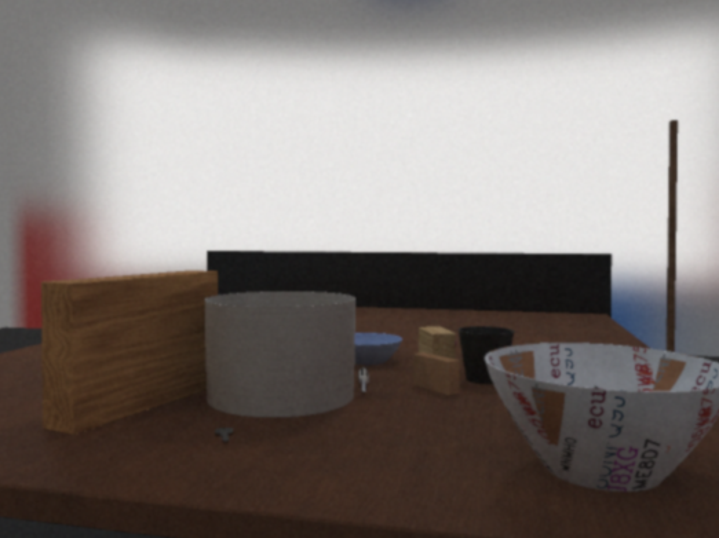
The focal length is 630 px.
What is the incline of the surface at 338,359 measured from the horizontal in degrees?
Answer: ~89 deg
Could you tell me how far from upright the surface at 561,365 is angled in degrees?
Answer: ~24 deg
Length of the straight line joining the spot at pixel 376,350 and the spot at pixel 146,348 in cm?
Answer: ~39cm
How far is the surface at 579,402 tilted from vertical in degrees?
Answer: ~20 deg
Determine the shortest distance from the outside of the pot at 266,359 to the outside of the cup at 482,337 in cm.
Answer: ~17cm
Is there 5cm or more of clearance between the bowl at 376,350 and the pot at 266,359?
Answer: yes
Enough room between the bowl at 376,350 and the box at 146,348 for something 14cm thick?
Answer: yes
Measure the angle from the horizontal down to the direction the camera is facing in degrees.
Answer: ~3 deg
